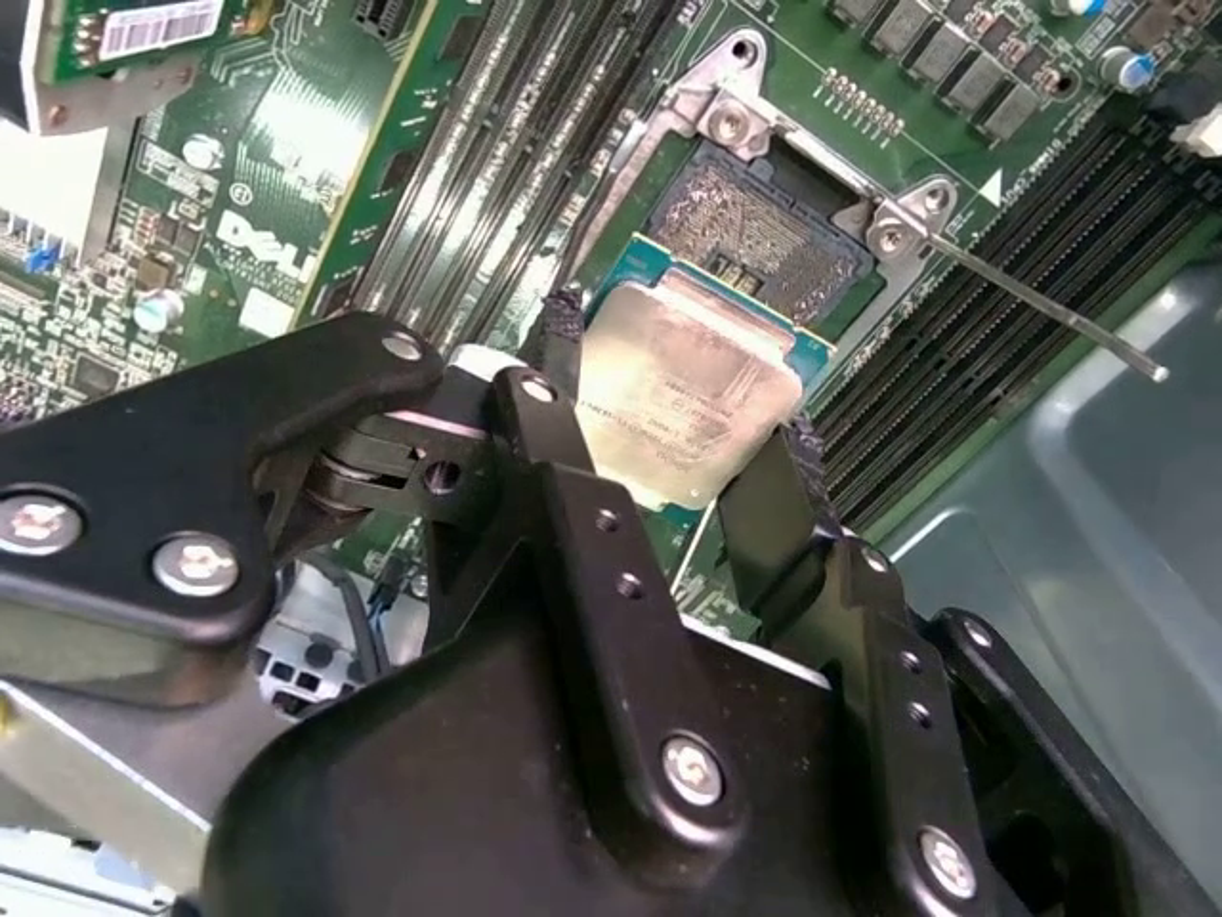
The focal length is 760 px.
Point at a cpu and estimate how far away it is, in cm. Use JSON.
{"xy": [692, 373], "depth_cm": 14.1}
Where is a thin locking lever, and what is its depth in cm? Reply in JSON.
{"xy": [1041, 304], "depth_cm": 13.7}
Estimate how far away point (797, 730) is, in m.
0.08
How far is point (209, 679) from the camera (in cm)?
6.0
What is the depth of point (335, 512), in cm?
9.9
